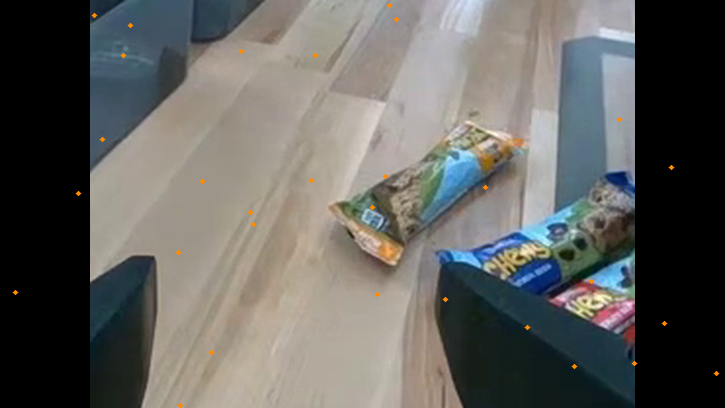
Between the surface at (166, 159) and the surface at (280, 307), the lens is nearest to the surface at (280, 307).
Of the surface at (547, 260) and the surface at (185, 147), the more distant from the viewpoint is the surface at (185, 147).
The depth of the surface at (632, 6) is 56.7 cm.
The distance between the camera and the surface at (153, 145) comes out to 35.0 cm.
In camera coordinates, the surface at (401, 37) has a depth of 48.4 cm.
